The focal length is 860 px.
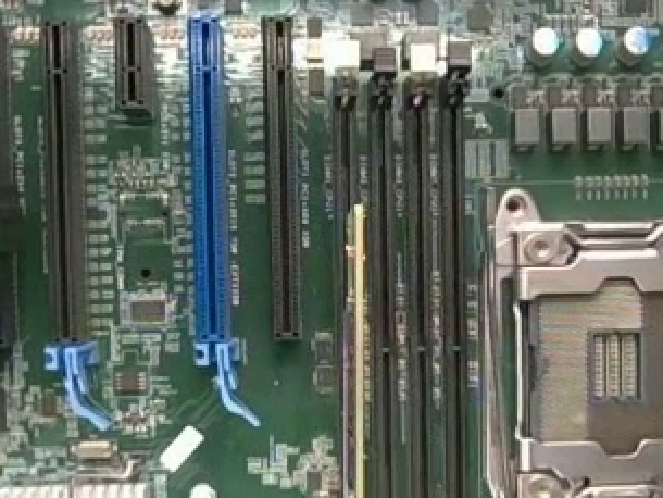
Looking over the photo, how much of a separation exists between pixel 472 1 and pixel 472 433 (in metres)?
0.125

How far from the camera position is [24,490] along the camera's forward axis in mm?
236

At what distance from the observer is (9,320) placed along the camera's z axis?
239mm

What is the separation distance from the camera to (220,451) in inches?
9.59

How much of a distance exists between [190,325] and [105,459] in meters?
0.046

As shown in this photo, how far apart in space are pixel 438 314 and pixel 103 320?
0.096 metres

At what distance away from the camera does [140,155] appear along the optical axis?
0.808ft

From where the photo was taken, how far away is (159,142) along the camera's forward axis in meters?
0.247

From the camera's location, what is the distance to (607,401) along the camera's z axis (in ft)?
0.808

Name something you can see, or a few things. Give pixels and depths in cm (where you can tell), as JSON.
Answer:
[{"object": "CPU socket", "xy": [611, 351], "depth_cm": 24.7}, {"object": "ram", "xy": [359, 414]}, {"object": "motherboard", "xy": [172, 285], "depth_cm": 24.5}]

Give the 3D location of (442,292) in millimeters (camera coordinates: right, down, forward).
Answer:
(32, 13, 246)

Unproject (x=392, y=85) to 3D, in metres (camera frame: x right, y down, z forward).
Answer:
(0.017, -0.045, 0.241)

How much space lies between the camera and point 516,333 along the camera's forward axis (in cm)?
24.5

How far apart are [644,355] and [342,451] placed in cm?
9.2

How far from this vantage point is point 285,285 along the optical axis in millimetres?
244
